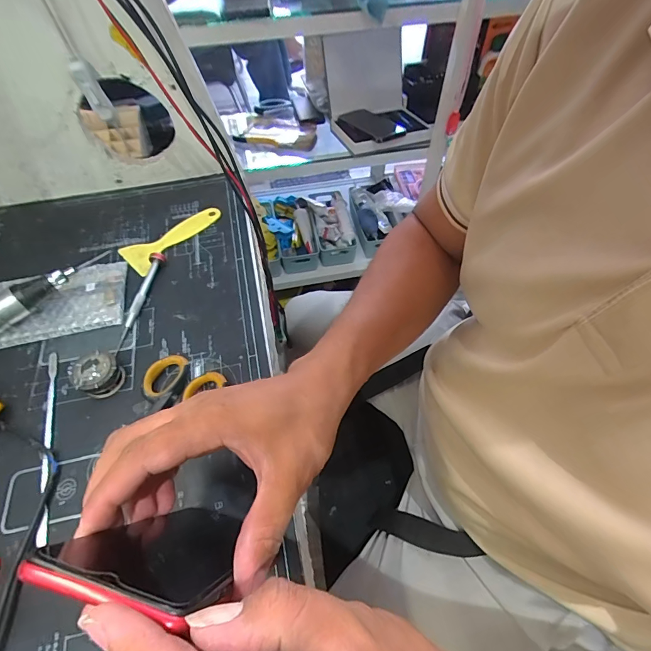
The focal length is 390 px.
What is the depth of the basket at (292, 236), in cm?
108.4
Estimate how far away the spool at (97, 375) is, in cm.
34.6
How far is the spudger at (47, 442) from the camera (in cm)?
32.5
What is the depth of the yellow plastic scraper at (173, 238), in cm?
46.0
